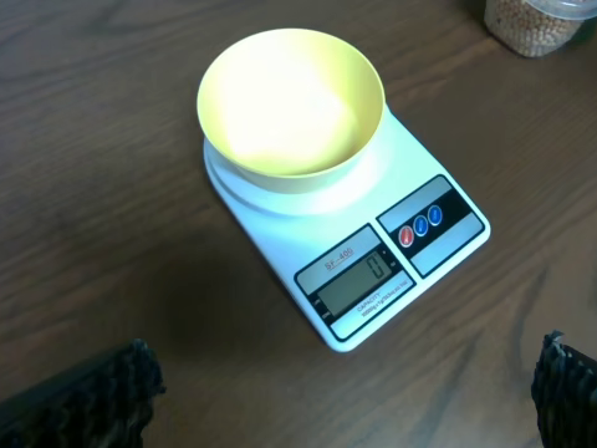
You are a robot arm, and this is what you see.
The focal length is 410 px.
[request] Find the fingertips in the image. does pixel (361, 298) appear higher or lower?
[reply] higher
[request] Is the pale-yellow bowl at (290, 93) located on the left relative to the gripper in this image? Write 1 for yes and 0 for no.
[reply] 1
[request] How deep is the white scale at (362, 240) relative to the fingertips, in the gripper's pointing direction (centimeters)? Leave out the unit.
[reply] 18.3
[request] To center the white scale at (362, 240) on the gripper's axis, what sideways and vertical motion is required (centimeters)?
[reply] 0.9 to the right / 6.5 down
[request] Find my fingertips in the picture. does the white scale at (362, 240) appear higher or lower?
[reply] higher
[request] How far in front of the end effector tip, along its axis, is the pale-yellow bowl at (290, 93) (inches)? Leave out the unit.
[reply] 9.7
